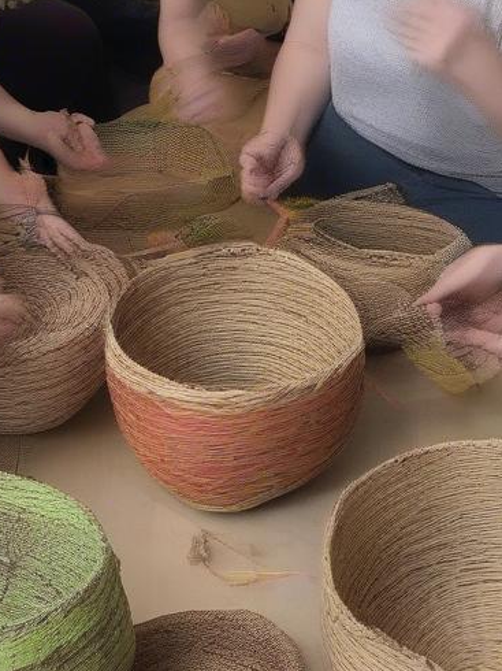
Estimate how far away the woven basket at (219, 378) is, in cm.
139.6
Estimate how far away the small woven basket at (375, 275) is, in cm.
157.0
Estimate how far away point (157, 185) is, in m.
1.90
